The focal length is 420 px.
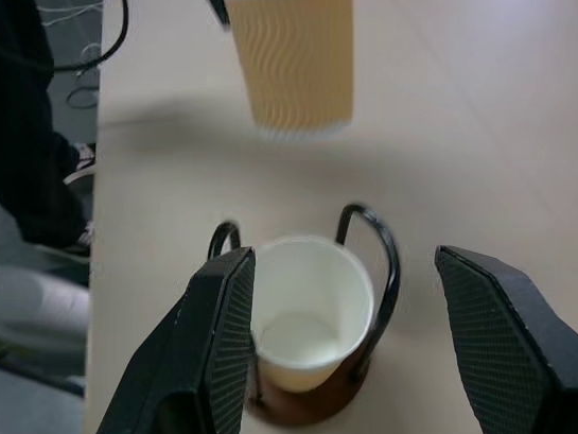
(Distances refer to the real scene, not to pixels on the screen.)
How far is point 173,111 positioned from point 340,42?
0.276 metres

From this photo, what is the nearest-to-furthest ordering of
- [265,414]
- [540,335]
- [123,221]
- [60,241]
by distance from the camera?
1. [540,335]
2. [265,414]
3. [123,221]
4. [60,241]

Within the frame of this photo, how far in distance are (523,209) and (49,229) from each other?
1126 millimetres

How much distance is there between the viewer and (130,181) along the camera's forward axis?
38.4 cm

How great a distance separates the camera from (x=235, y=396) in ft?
0.249

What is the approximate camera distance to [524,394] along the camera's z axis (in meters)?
0.064

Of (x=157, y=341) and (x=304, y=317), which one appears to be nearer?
(x=157, y=341)

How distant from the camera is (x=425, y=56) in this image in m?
0.519

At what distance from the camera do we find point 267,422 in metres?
0.268

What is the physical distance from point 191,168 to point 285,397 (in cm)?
22.3

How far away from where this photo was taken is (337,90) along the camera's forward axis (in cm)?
21.6

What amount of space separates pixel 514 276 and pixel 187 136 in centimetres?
38.0

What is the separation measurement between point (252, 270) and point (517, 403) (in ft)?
0.194

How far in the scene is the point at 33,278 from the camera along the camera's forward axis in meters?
0.466

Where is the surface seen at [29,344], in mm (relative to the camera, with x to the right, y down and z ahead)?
(-269, 132, 440)

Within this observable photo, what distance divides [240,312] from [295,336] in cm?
21.7

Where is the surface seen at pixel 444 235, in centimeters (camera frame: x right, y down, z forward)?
(13.3, 1.5, 35.2)

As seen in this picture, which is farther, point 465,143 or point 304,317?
point 465,143

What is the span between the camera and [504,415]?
7.0 cm

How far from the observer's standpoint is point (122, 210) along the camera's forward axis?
14.40 inches

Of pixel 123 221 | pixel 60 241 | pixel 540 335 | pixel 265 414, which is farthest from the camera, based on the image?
pixel 60 241

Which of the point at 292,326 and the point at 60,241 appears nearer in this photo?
the point at 292,326

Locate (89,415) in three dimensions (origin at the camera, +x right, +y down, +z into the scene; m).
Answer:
(-0.128, 0.128, 0.273)
